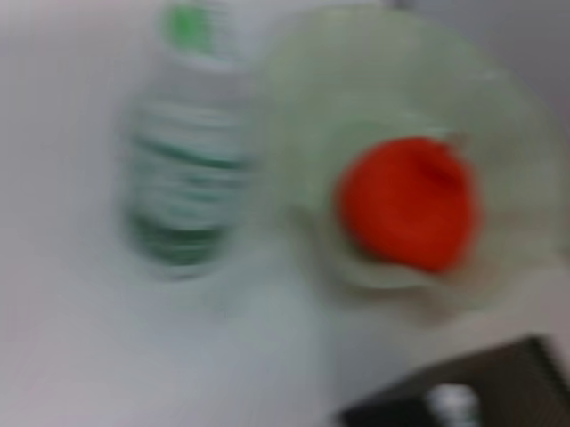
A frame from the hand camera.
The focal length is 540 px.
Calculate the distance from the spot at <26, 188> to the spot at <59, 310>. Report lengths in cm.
7.6 cm.

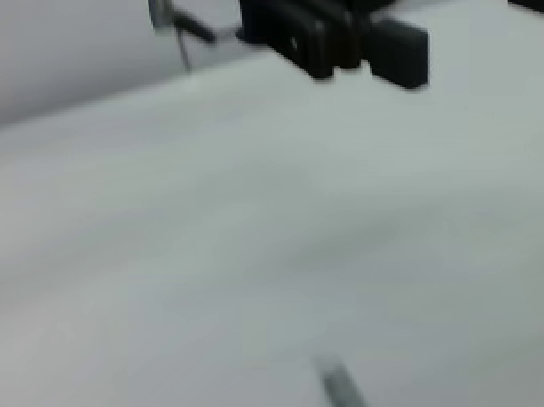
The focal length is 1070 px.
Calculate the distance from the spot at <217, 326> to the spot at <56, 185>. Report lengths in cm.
23.5 cm.

